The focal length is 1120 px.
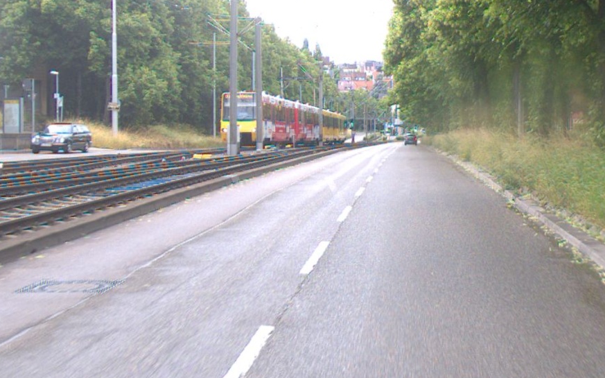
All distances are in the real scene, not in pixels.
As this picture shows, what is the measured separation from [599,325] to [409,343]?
5.34 feet

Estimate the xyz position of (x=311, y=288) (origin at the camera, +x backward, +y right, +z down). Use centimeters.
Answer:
(-1060, 9, 88)

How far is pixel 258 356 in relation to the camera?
754 cm

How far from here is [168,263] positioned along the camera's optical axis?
40.4ft

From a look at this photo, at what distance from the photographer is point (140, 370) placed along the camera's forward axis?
7.16 meters

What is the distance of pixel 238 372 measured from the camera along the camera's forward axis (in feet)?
23.3

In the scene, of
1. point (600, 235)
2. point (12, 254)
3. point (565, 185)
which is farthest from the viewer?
point (565, 185)

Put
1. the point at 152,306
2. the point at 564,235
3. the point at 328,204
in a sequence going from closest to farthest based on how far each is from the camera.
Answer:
the point at 152,306
the point at 564,235
the point at 328,204

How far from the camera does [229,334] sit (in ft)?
27.1

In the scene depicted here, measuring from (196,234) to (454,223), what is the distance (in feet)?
13.4

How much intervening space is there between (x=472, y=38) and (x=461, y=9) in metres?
8.38

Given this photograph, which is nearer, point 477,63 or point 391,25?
point 477,63

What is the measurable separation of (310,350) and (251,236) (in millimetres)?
7338

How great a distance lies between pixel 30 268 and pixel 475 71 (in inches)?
1596

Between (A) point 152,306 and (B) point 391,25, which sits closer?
(A) point 152,306

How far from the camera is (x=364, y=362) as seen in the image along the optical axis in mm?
7293

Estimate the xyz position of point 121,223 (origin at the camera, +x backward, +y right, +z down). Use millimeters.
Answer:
(-16459, -2557, 456)

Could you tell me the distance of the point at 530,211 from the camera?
1947 centimetres

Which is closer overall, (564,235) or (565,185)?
(564,235)

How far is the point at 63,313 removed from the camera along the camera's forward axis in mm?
9271

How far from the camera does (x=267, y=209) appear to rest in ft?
63.5

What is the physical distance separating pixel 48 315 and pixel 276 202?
1214 cm

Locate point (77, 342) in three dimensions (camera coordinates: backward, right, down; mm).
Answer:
(-8055, -1532, 1002)
